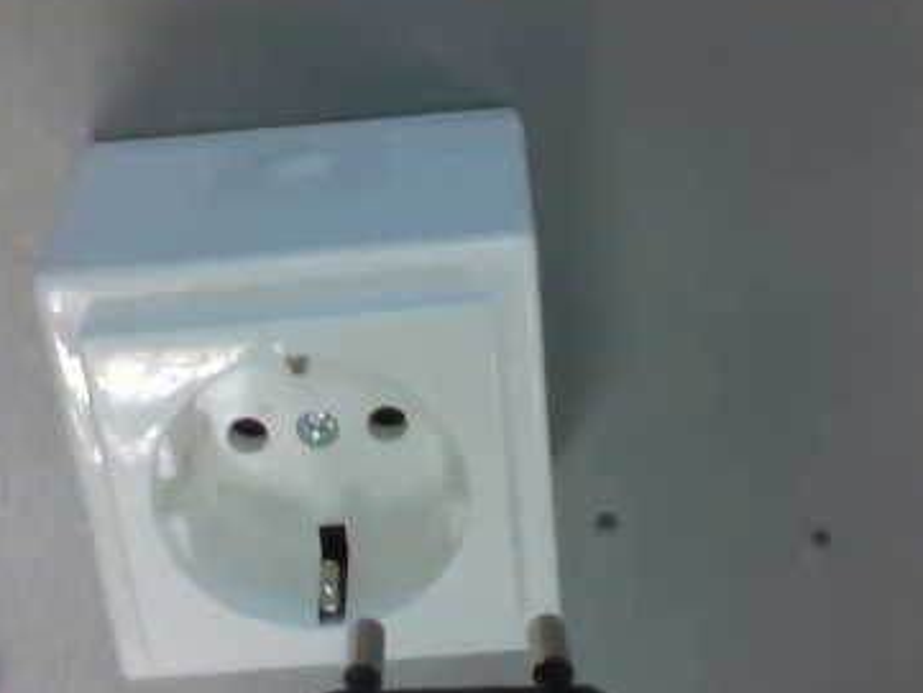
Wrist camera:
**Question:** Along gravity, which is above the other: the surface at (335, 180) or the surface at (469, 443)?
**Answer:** The surface at (469, 443).

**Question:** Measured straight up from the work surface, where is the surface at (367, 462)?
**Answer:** 33 millimetres.

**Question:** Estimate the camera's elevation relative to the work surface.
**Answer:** 216 millimetres.

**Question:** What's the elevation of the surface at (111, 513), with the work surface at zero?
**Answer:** 50 millimetres.

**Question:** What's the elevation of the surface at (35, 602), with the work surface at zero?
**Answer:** 0 millimetres.

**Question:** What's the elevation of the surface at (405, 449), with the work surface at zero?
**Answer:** 34 millimetres.

